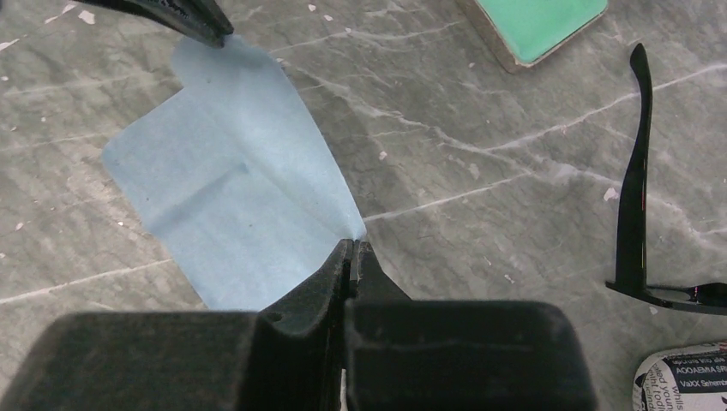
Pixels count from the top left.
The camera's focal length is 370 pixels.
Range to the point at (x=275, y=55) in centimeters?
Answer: 20.9
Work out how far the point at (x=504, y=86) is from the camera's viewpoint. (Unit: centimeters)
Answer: 22.0
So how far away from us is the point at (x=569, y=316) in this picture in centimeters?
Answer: 22.2
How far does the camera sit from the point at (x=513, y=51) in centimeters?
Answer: 20.5
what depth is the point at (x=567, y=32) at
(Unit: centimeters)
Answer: 20.9
